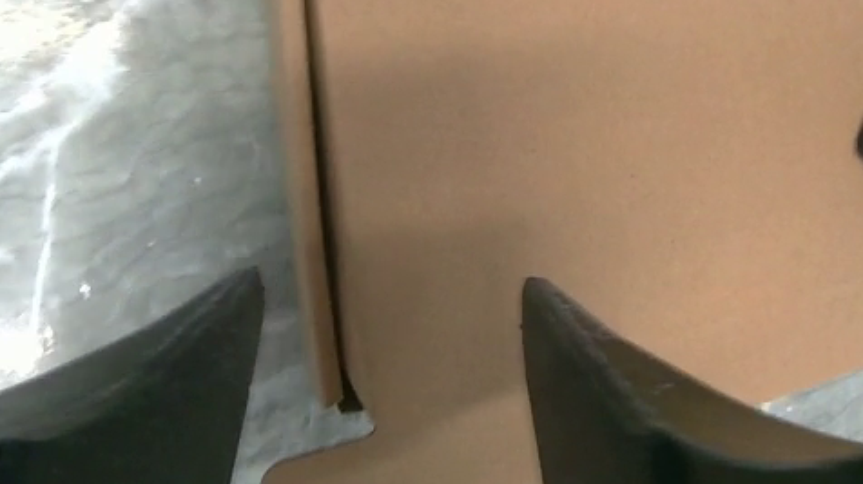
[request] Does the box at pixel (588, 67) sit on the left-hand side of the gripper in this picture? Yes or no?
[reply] No
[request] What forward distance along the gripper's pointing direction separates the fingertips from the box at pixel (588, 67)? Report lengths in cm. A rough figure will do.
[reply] 6 centimeters ahead.
